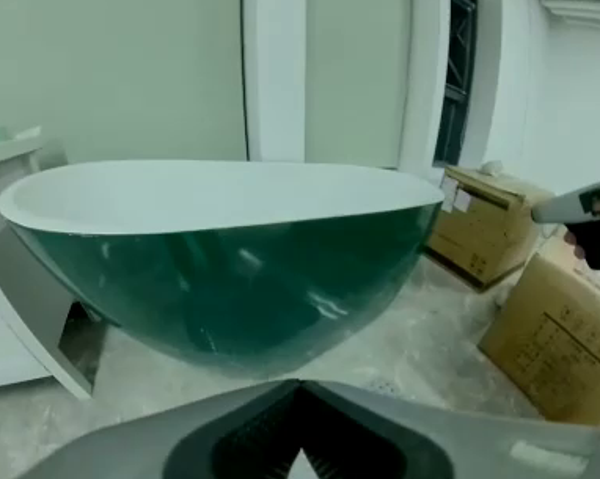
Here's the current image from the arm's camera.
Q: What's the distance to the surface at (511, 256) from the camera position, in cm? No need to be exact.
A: About 105 cm from the camera.
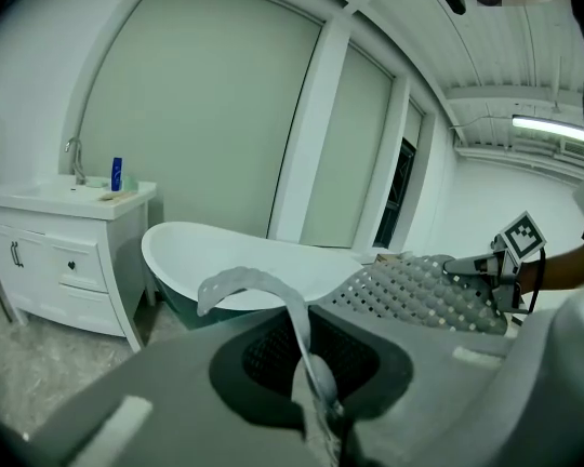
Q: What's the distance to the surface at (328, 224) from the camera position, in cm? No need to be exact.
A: About 146 cm from the camera.
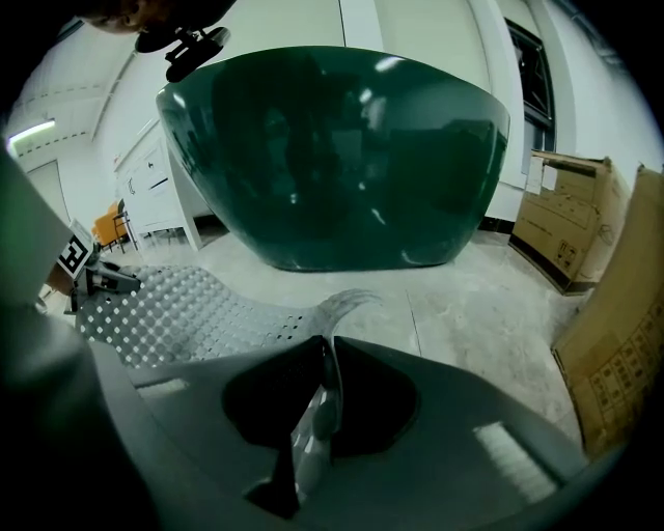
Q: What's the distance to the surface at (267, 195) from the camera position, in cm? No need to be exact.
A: About 31 cm from the camera.
